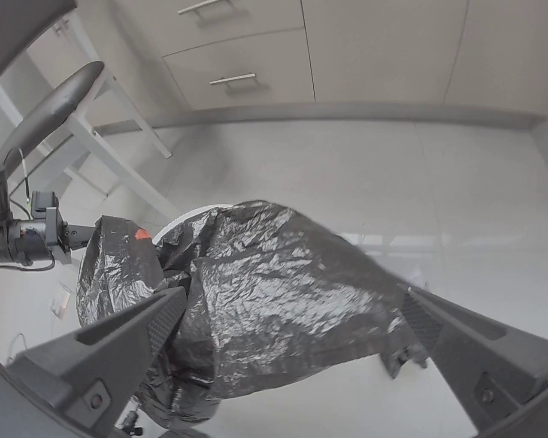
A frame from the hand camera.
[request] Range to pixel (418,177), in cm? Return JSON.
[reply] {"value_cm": 51.3}
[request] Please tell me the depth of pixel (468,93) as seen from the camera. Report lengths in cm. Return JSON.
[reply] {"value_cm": 40.5}
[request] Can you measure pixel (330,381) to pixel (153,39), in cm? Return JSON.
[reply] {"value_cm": 95.7}
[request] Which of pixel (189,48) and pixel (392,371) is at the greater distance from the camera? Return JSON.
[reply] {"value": "pixel (189,48)"}
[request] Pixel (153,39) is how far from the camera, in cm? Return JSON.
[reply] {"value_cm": 47.7}
